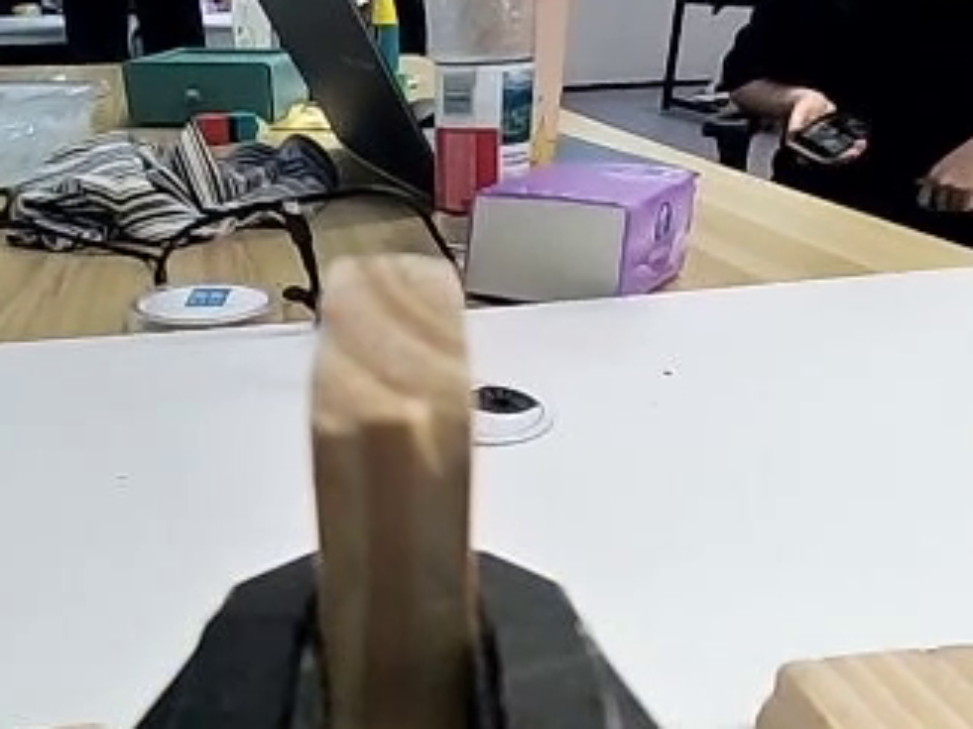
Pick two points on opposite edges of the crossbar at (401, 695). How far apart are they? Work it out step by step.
True size ~ 1.1 cm
Endpoints: (329, 697), (466, 695)
Size in the image = sqrt((466 - 329)**2 + (697 - 695)**2) = 137 px
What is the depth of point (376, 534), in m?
0.068
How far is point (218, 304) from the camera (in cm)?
41.9
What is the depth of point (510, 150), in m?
0.601
